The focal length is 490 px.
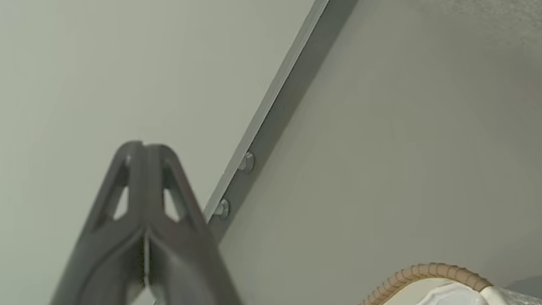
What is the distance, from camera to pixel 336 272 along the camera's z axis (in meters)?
0.71

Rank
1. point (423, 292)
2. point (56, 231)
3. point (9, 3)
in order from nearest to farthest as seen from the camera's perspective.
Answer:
point (423, 292), point (9, 3), point (56, 231)

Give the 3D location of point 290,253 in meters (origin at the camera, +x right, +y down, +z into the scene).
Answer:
(0.025, 0.152, 0.781)

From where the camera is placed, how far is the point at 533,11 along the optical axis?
219 millimetres

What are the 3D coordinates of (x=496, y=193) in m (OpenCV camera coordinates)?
(0.214, 0.038, 0.557)

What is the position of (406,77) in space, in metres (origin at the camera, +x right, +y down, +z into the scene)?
(0.162, -0.094, 0.667)

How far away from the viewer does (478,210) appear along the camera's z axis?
568 millimetres

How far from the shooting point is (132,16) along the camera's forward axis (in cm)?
60.8

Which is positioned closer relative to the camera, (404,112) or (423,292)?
(423,292)

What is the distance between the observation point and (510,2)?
227mm

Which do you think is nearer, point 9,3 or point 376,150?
point 9,3

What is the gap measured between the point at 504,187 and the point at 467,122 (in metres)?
0.08

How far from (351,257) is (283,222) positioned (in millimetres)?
148

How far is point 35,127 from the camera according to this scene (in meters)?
0.64

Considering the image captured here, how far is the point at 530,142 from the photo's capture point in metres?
0.54

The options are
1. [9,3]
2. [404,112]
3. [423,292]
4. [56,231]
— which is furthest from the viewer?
[56,231]

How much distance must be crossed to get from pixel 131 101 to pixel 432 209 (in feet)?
1.29

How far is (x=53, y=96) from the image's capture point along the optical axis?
622 mm

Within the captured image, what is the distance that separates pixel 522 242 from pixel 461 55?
0.21 metres

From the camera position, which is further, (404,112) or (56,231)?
(56,231)

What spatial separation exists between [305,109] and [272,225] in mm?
192

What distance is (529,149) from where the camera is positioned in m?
0.54

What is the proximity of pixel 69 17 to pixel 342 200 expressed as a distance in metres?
0.44
